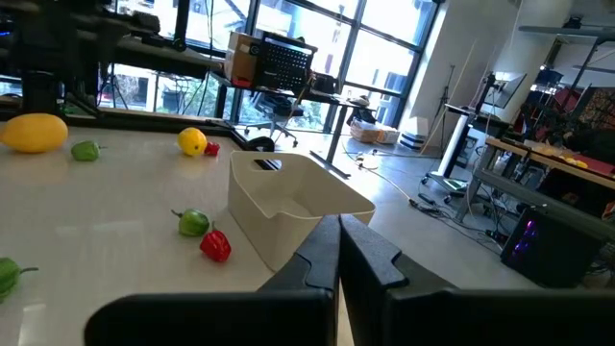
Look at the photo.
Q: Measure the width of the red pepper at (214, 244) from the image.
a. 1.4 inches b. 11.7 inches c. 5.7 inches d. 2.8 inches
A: a. 1.4 inches
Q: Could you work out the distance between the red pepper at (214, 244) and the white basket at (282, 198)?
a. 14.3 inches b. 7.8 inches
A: b. 7.8 inches
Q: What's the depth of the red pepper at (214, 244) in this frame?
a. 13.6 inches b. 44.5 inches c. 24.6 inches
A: a. 13.6 inches
